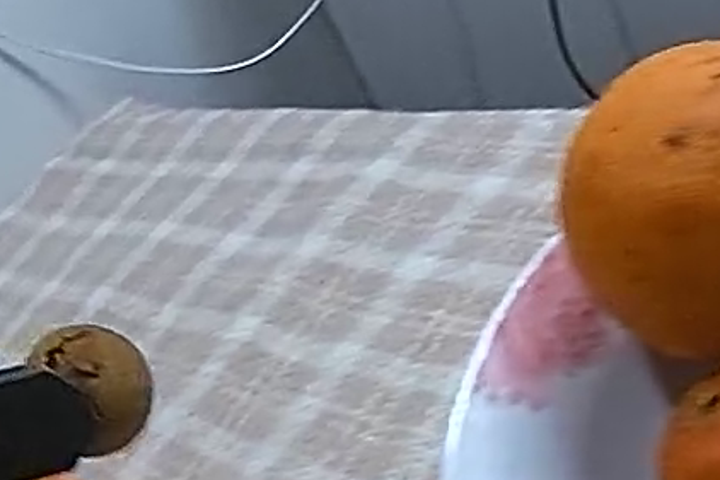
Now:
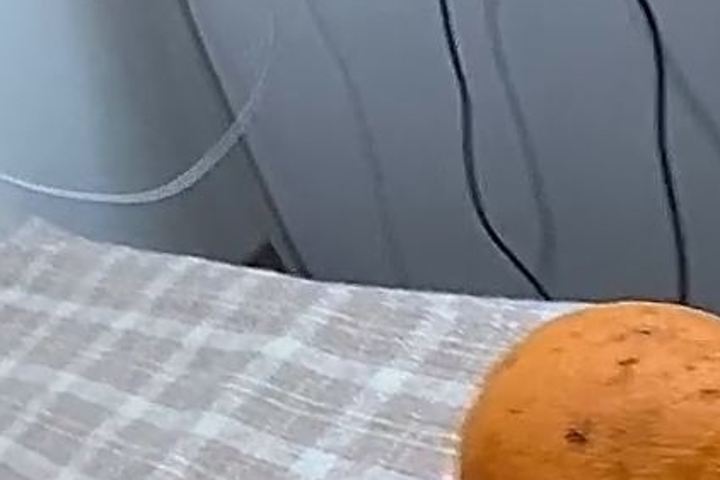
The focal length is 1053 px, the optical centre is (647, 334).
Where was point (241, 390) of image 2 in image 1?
[341, 211]
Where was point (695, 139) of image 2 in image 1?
out of view
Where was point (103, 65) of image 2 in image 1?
out of view
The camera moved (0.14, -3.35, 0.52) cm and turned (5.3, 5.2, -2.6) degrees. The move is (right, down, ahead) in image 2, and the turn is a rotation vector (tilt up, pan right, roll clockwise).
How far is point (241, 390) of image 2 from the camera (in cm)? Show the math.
In image 1: (341, 211)
Lens distortion: too large to triangulate
Depth by eye: about 32.9 cm
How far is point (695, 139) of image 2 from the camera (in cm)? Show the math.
In image 1: out of view, so can't triangulate
Depth by eye: about 49.2 cm
